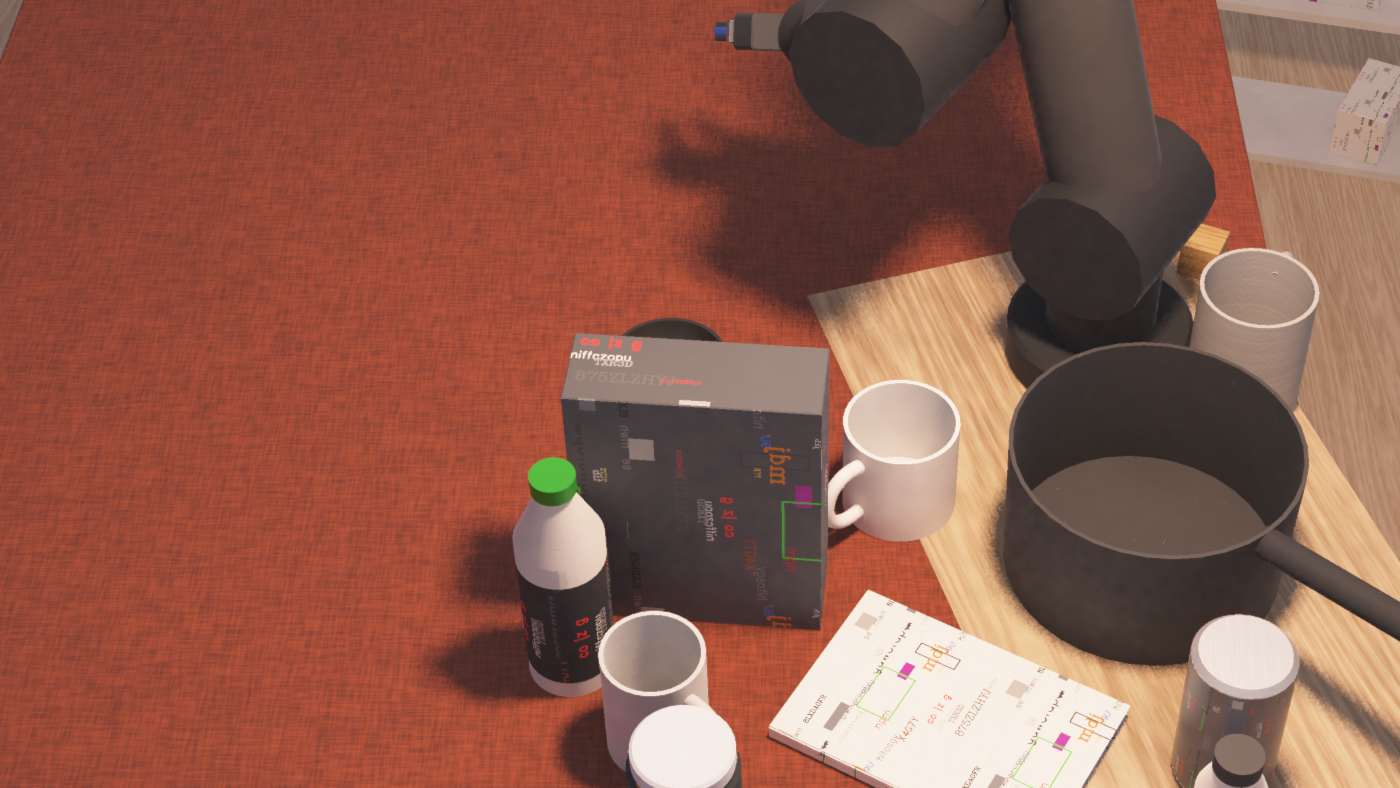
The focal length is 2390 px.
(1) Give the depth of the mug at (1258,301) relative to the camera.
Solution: 1.79 m.
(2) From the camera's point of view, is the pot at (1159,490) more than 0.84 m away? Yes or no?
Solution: Yes.
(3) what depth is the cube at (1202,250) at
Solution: 1.87 m.
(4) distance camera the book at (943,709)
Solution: 1.59 m.
